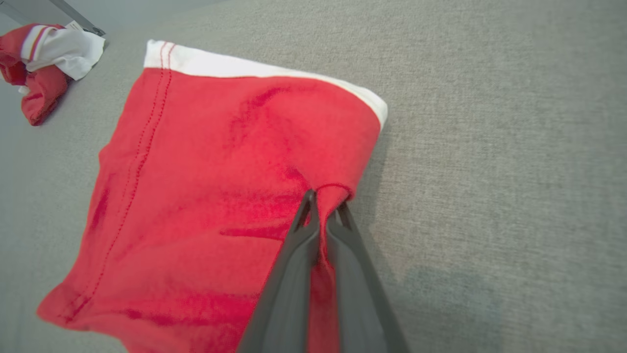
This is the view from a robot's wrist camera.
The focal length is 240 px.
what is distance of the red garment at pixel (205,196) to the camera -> 15.9 cm
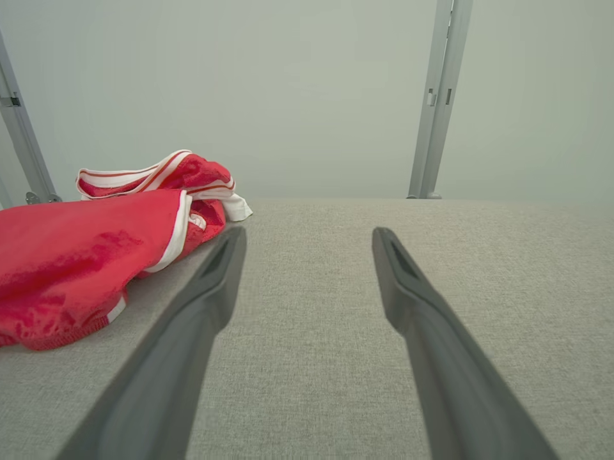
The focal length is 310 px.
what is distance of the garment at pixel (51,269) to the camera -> 23.1 cm
